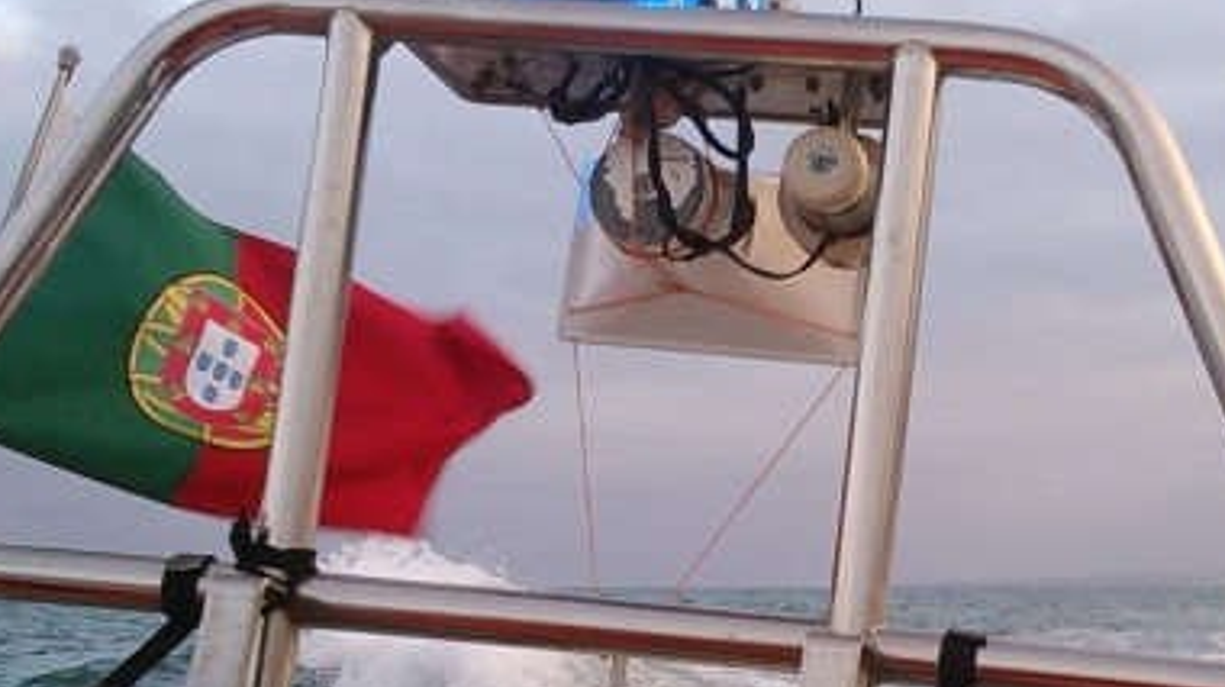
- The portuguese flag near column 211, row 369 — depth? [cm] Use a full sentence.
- The distance between the camera and the portuguese flag near column 211, row 369 comes out to 245 cm.
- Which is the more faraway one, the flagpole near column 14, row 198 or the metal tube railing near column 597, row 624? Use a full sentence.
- Comparing the flagpole near column 14, row 198 with the metal tube railing near column 597, row 624, the object at greater depth is the flagpole.
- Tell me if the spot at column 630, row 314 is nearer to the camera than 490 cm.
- yes
